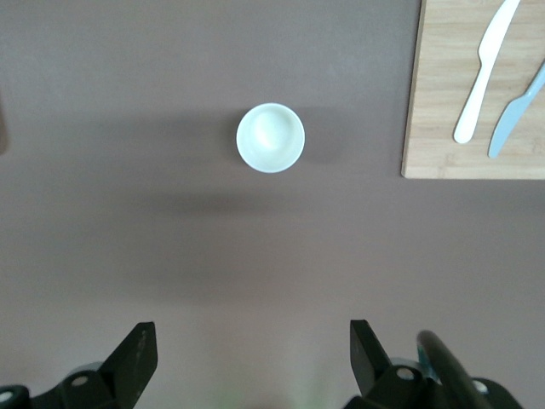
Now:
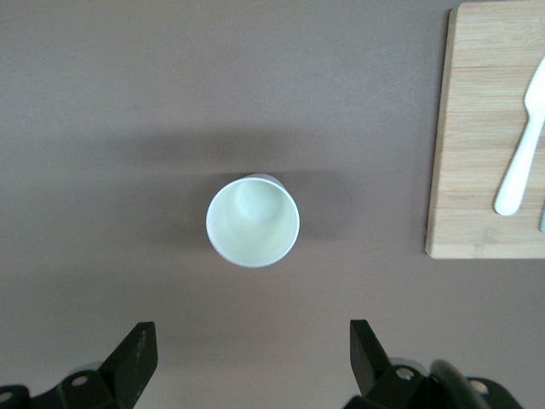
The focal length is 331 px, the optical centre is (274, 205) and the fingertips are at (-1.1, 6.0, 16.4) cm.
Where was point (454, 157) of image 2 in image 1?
[424, 96]
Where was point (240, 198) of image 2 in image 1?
[260, 126]
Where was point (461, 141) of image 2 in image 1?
[429, 84]
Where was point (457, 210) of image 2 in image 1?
[426, 139]
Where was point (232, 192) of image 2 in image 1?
[256, 116]
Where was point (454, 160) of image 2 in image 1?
[424, 99]
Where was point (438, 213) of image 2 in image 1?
[411, 141]
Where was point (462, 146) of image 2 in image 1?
[431, 88]
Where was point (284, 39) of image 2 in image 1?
[295, 0]
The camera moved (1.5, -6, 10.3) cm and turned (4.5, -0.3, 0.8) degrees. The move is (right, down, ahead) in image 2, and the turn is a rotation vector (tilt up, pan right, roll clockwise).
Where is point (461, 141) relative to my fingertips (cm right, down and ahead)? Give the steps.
In image 1: (429, 84)
Lens distortion: small
Without the rotation = (429, 84) rotated by (-4.5, 0.3, -0.8) degrees = (426, 110)
Parallax in x = 426 - 461 = -35 px
Pixels from centre = 426 - 274 = 152 px
Depth = (focal length * move right - pixels from centre * move ahead) / parallax = (331 * 1.5 - 152 * 10.3) / (-35) = (496.5 - 1565.6) / (-35) = -1069.1 / (-35) = 30.5 cm
Right of the camera: about 17.4 cm
Down from the camera: about -6.0 cm
Offset = (right, down, depth) - fingertips = (17.4, -6.0, 30.5) - (-1.1, 6.0, 16.4) = (18.5, -12.0, 14.1) cm
If I closed now, would that point be between the fingertips? no
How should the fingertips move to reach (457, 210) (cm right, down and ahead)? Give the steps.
In image 1: (426, 139)
Lens distortion: small
Without the rotation = (426, 139) rotated by (-4.5, 0.3, -0.8) degrees = (425, 163)
Parallax in y = 163 - 210 = -47 px
Pixels from centre = 163 - 205 = -42 px
Depth = (focal length * move down - pixels from centre * move ahead) / parallax = (331 * (-6) - (-42) * 10.3) / (-47) = (-1986 - (-432.6)) / (-47) = -1553.4 / (-47) = 33.1 cm
Right of the camera: about 18.5 cm
Down from the camera: about 0.5 cm
Offset = (right, down, depth) - fingertips = (18.5, 0.5, 33.1) - (-1.1, 6.0, 16.4) = (19.6, -5.5, 16.7) cm
If I closed now, would that point be between the fingertips? no
